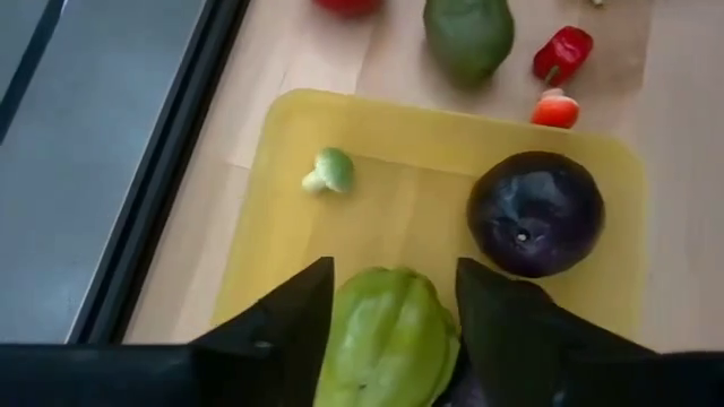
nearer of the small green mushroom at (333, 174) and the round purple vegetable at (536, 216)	the round purple vegetable
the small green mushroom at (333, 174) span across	1 inch
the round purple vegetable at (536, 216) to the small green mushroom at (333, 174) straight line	5 inches
